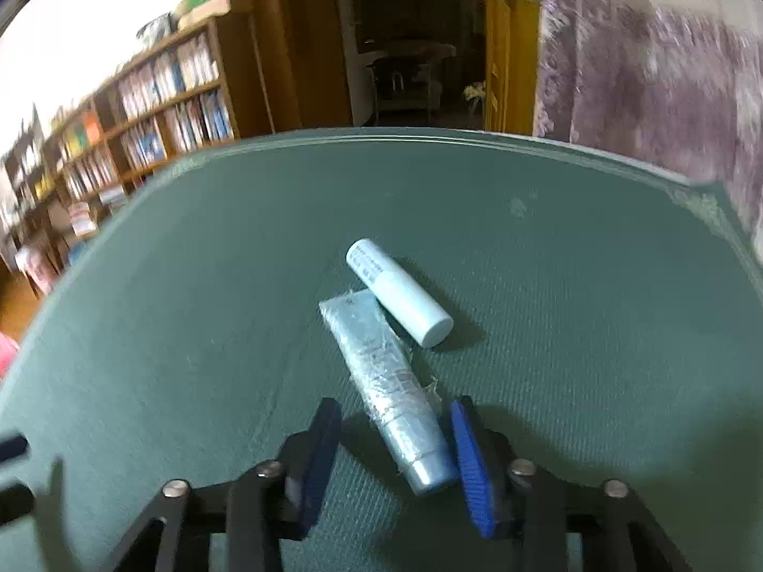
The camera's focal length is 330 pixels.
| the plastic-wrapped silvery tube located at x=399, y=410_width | 2 cm |
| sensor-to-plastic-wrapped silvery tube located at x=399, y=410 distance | 11 cm |
